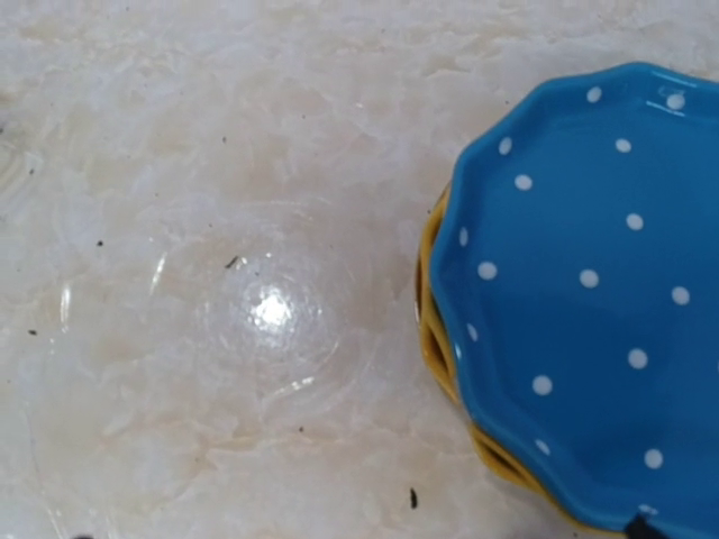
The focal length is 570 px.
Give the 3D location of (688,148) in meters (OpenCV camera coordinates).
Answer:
(0.147, -0.053, 0.228)

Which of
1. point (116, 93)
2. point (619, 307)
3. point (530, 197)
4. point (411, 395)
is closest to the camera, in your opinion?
point (619, 307)

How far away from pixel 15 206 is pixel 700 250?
1.156 feet

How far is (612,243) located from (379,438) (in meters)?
0.136

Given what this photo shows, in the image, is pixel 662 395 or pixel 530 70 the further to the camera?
pixel 530 70

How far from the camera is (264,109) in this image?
312mm

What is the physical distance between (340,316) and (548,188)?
0.377ft

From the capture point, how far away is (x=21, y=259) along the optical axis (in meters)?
0.295

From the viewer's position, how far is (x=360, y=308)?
27.9 centimetres

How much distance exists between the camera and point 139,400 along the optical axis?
272mm

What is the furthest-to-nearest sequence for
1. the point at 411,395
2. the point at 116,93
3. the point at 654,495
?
the point at 116,93, the point at 411,395, the point at 654,495

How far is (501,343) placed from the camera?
20.5 cm

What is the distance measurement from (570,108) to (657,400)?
0.126 meters

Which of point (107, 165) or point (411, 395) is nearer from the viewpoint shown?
point (411, 395)

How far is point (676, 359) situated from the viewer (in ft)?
0.645

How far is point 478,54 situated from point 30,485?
0.340 m

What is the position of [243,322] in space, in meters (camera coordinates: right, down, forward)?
(-0.055, 0.026, 0.280)

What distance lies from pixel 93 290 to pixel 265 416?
0.375ft

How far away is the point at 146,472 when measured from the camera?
0.262 meters

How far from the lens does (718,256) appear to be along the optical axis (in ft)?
0.689

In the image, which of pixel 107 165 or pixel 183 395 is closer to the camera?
pixel 183 395

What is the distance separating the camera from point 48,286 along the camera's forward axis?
0.952 ft

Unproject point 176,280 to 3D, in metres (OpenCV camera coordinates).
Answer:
(-0.091, 0.005, 0.288)
